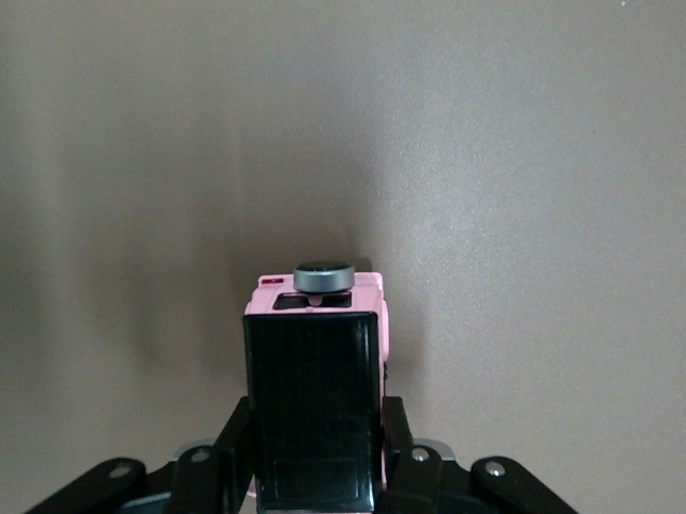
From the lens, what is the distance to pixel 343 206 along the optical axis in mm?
174

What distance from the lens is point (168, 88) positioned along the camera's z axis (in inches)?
6.60

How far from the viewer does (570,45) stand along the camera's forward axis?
0.163 meters

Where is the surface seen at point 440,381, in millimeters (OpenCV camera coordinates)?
(42, 54, 185)

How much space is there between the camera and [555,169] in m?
0.170

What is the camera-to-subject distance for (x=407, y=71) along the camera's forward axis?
0.165m

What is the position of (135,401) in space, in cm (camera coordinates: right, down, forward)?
(-9.7, 6.4, 18.9)

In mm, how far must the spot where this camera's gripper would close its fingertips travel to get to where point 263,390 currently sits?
43

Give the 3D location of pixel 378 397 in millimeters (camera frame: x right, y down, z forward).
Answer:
(10, 43, 132)

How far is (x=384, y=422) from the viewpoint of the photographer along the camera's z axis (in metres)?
0.139

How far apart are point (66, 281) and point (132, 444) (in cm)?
8.1

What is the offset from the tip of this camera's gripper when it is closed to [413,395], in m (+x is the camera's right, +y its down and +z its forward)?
(0.040, -0.002, 0.022)

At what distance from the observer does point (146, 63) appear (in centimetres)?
16.6

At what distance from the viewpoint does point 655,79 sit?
164 mm

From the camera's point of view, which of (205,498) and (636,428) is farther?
(636,428)

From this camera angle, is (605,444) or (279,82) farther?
(605,444)

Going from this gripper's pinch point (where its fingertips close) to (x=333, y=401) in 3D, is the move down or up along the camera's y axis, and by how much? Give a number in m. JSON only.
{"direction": "up", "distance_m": 0.019}

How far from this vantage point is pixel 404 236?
175mm

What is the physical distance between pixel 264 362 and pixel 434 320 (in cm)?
8.3

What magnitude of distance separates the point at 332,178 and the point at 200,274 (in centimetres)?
7.0

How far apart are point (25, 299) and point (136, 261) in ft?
0.178

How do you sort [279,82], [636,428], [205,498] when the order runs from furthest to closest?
[636,428], [279,82], [205,498]

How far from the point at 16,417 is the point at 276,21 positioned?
211mm

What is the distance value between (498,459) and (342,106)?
0.136 m

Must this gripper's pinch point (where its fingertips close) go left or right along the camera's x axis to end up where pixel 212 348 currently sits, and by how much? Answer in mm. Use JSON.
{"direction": "left", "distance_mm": 49}

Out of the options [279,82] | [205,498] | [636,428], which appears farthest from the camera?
[636,428]

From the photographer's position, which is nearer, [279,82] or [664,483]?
[279,82]
